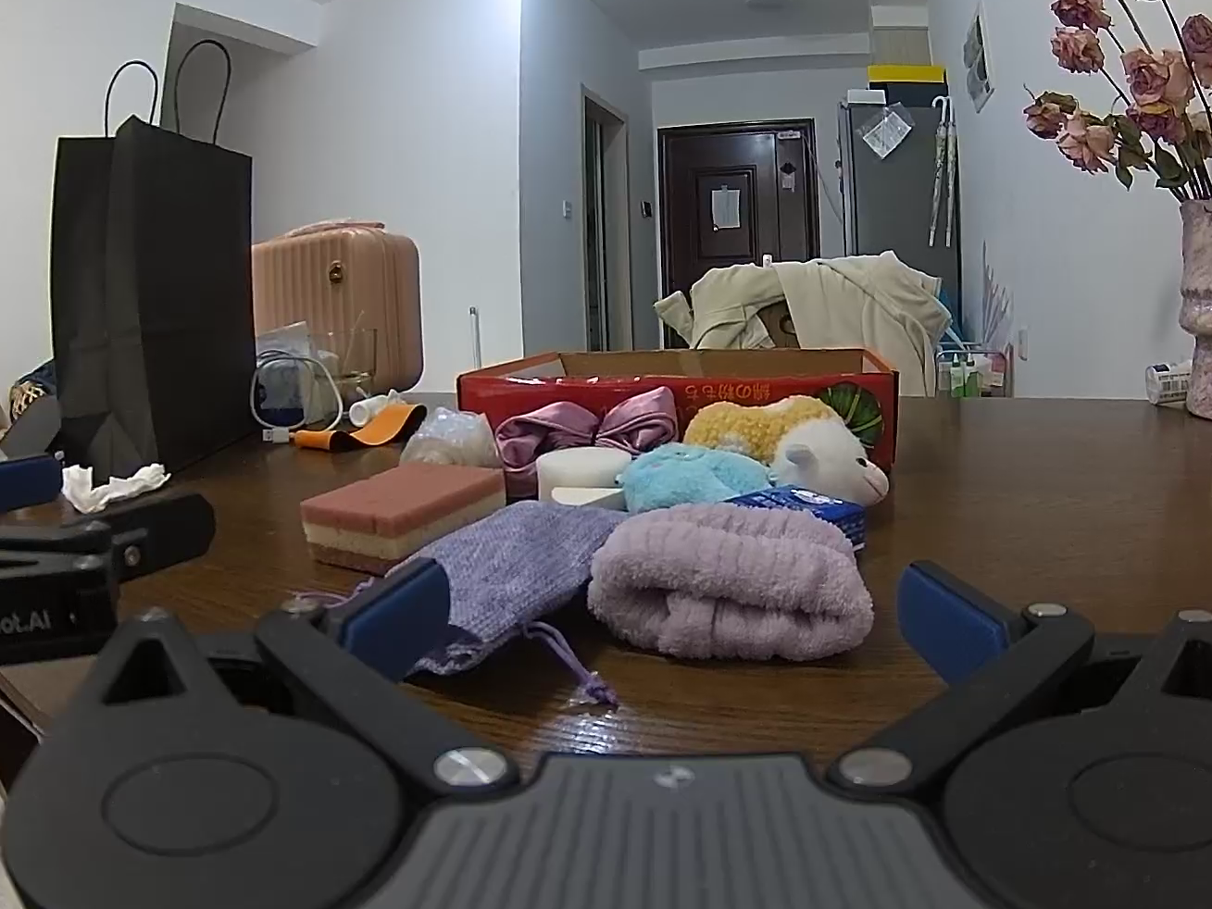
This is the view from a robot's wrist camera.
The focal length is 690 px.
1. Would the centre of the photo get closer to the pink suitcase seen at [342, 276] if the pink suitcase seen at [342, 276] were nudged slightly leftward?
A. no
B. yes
A. no
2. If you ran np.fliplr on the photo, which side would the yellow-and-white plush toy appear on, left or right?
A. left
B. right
A. left
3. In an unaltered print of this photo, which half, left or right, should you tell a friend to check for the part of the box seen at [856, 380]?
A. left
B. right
B. right
